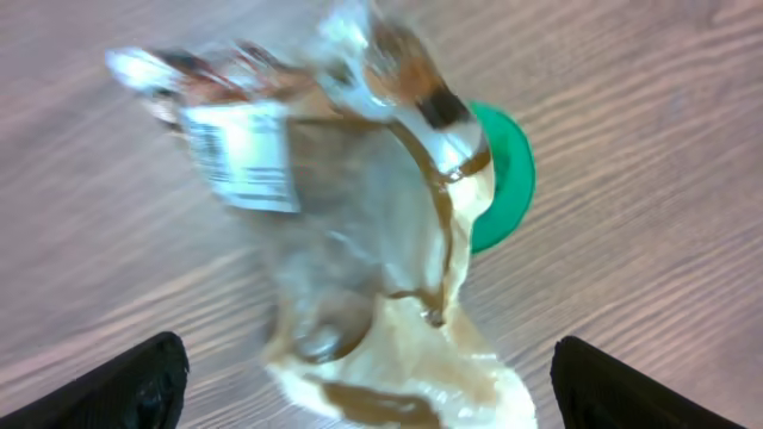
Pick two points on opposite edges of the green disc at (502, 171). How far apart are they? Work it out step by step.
True size ~ 5.7 cm
Endpoints: (502, 110), (504, 238)
Size in the image = sqrt((504 - 502)**2 + (238 - 110)**2) = 128 px
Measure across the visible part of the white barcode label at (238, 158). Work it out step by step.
True size ~ 4.2 cm
Endpoints: (231, 105), (246, 208)
Size in the image = sqrt((246 - 231)**2 + (208 - 105)**2) = 104 px
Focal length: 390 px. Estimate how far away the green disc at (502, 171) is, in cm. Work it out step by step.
Distance from the camera = focal length * true size / size in the image = 390 * 5.7 / 128 = 17.4 cm
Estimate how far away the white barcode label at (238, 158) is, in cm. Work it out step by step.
Distance from the camera = focal length * true size / size in the image = 390 * 4.2 / 104 = 15.8 cm
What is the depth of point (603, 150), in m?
0.267
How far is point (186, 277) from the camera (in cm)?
23.5
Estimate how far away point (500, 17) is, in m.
0.238
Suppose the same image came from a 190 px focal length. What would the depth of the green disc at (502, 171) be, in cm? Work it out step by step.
Distance from the camera = focal length * true size / size in the image = 190 * 5.7 / 128 = 8.5 cm
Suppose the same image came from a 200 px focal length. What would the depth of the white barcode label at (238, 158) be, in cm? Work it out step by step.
Distance from the camera = focal length * true size / size in the image = 200 * 4.2 / 104 = 8.1 cm
